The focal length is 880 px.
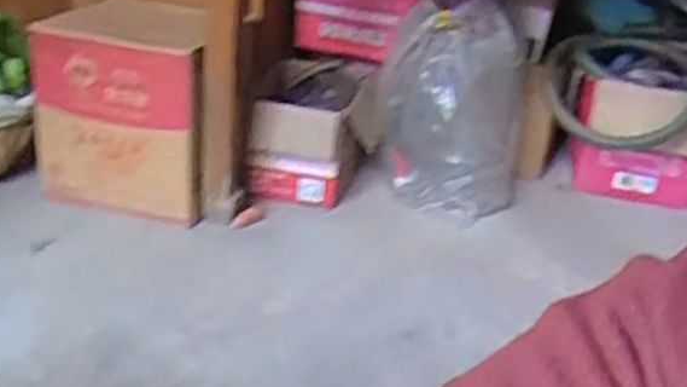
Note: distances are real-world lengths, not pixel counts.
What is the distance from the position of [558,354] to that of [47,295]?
1.176m

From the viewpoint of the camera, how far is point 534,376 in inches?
14.25

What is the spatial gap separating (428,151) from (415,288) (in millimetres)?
333

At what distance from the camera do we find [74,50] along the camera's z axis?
1.510 m

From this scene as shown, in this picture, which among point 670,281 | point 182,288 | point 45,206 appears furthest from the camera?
point 45,206

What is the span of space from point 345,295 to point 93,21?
2.012 ft

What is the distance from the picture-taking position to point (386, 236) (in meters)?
1.655

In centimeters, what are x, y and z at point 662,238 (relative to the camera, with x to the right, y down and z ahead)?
(62.9, 8.9, 170.9)

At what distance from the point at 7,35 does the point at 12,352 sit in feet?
1.905

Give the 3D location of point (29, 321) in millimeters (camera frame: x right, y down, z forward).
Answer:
(-475, 193, 1350)

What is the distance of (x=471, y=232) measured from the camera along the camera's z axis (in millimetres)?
1681

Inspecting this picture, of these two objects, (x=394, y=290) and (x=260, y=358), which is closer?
(x=260, y=358)

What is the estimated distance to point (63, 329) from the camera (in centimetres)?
135.1

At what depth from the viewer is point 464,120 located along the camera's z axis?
5.399 ft

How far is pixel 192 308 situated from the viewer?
1.372 metres

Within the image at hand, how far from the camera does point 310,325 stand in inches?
52.73

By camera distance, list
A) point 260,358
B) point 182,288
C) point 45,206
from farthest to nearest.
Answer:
point 45,206 → point 182,288 → point 260,358

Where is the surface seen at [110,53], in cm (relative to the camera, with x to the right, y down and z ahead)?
(-39.2, -23.5, 149.6)

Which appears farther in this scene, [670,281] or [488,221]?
[488,221]

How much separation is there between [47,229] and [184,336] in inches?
14.98

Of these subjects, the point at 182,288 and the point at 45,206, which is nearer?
the point at 182,288

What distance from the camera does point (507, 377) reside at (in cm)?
36.6

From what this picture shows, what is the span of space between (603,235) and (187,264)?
795 mm
